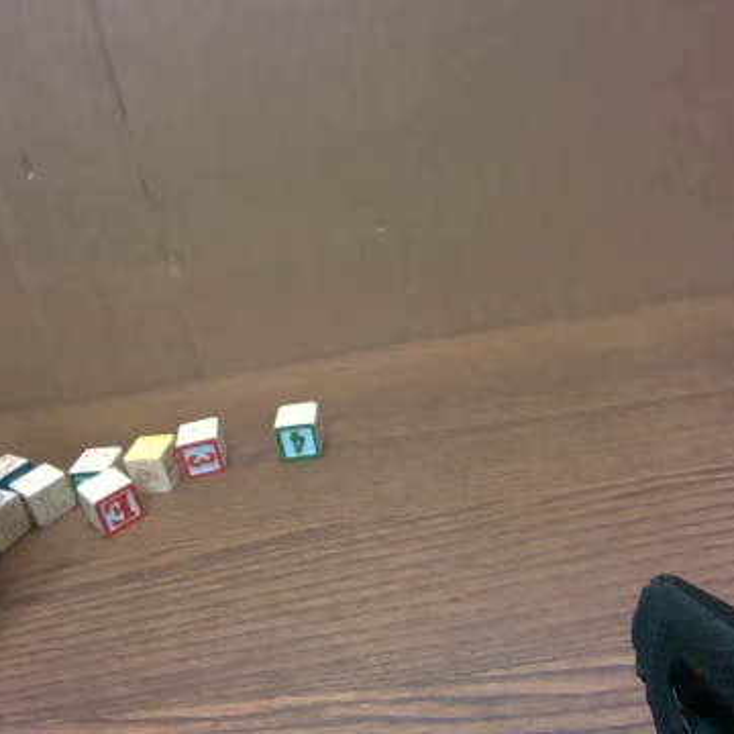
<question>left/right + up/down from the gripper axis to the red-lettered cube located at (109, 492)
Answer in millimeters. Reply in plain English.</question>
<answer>The gripper should go 141 mm left and 188 mm down.</answer>
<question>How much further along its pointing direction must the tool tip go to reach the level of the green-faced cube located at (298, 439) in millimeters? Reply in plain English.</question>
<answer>The green-faced cube located at (298, 439): 340 mm.</answer>
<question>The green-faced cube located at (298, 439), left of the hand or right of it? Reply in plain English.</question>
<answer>I'm going with left.</answer>
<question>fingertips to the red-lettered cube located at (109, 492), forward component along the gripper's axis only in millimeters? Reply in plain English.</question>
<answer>Around 291 mm to go.</answer>
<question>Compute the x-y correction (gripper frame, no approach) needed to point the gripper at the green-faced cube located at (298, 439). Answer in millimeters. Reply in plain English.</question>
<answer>To line the gripper up with the green-faced cube located at (298, 439) in its own frame, it should move 17 mm left and 176 mm down.</answer>
